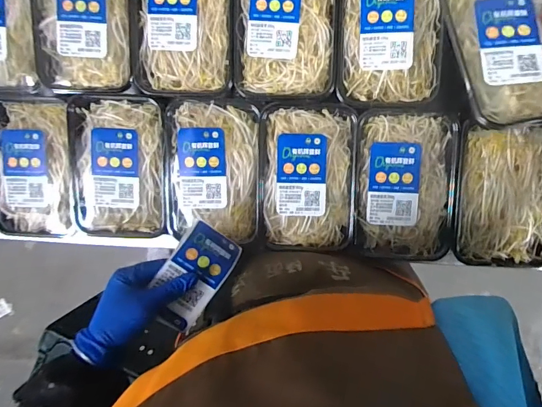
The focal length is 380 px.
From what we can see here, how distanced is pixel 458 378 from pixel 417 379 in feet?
0.076

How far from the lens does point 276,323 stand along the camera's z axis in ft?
0.900

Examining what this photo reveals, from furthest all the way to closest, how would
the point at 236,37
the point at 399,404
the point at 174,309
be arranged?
the point at 236,37 > the point at 174,309 > the point at 399,404

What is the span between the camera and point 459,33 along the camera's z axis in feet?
1.313

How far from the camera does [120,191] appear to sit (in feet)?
1.743

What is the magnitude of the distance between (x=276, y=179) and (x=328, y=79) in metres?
0.141

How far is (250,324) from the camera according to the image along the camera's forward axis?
28.3 centimetres

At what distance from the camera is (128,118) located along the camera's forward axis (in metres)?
0.519

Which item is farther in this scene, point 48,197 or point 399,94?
point 48,197

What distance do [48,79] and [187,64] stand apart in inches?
7.53

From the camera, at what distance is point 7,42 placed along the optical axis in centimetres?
53.1

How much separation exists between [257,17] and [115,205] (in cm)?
30.8

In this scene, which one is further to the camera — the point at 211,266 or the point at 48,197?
the point at 48,197

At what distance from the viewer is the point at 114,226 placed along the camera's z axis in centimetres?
54.9

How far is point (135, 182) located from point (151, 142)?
0.058 m

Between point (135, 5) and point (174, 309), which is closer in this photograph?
point (174, 309)

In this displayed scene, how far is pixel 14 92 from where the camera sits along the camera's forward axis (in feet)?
1.851

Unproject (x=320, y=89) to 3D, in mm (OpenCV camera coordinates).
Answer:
(62, -143, 475)

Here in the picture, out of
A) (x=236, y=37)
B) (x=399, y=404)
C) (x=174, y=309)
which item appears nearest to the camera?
(x=399, y=404)

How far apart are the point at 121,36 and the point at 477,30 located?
42.6 cm

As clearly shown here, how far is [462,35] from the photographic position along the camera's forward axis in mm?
398

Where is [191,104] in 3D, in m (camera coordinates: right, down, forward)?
(-0.101, -0.127, 0.502)

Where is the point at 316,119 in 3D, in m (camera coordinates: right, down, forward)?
(0.058, -0.105, 0.478)
